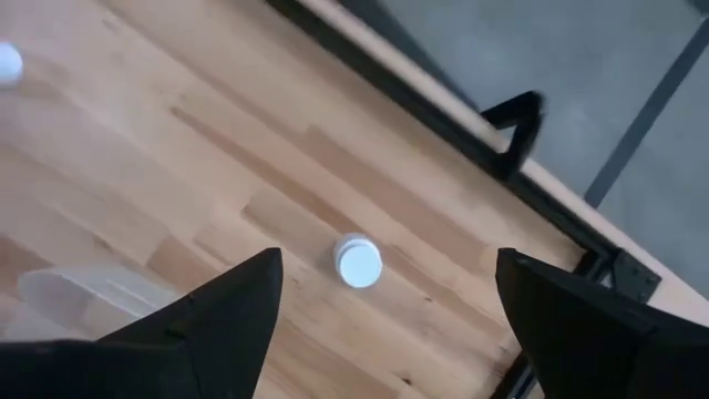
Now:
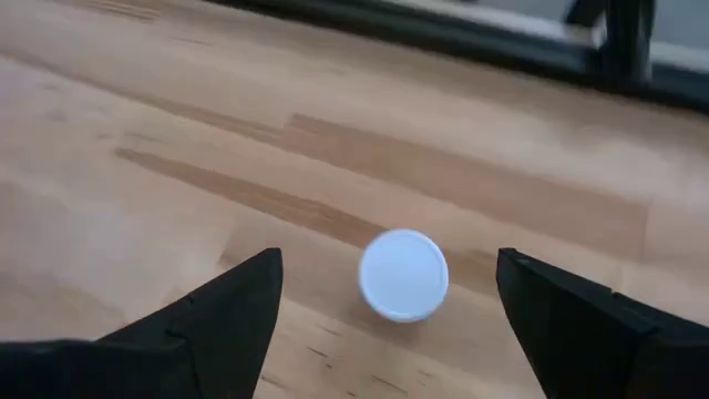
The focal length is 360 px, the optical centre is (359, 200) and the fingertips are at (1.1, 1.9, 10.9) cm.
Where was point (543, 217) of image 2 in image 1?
[436, 237]
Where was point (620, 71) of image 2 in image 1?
[504, 170]
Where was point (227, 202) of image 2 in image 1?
[252, 174]
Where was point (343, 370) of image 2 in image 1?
[306, 291]
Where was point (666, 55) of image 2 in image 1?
[528, 170]
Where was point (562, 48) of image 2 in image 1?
[482, 144]
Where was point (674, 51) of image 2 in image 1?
[534, 167]
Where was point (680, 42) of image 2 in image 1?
[540, 164]
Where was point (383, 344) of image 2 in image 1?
[332, 283]
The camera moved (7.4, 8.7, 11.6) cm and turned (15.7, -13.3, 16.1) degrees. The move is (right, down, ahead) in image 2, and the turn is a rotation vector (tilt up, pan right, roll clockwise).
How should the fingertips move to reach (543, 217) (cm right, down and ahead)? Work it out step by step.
Match in image 1: (436, 237)
Lens distortion: small
Corrected for the turn = (436, 237) rotated by (-15.7, 13.3, -16.1) degrees = (561, 309)
Disparity in y = 309 - 217 = 92 px
Pixels from centre = 309 - 200 = 109 px
Depth = (focal length * move down - pixels from centre * move ahead) / disparity = (360 * 8.7 - 109 * 11.6) / 92 = (3132 - 1264.4) / 92 = 1867.6 / 92 = 20.3 cm
Right of the camera = (x - centre x) * depth / focal length = (543 - 359) * 20.3 / 360 = 10.4 cm
Down from the camera = (y - centre y) * depth / focal length = (217 - 200) * 20.3 / 360 = 1.0 cm
Offset = (right, down, depth) - fingertips = (10.4, 1.0, 20.3) - (1.1, 1.9, 10.9) = (9.3, -0.9, 9.4) cm
Between the fingers? no
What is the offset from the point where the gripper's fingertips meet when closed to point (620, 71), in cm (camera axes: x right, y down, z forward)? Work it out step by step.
Match in image 1: (504, 170)
Lens distortion: small
Corrected for the turn = (504, 170) rotated by (-15.7, 13.3, -16.1) degrees = (610, 214)
Disparity in y = 214 - 71 = 143 px
Pixels from centre = 214 - 200 = 14 px
Depth = (focal length * move down - pixels from centre * move ahead) / disparity = (360 * 8.7 - 14 * 11.6) / 143 = (3132 - 162.4) / 143 = 2969.6 / 143 = 20.8 cm
Right of the camera ≈ 15.3 cm
Down from the camera ≈ -7.6 cm
Offset = (right, down, depth) - fingertips = (15.3, -7.6, 20.8) - (1.1, 1.9, 10.9) = (14.2, -9.5, 9.9) cm
Between the fingers? no
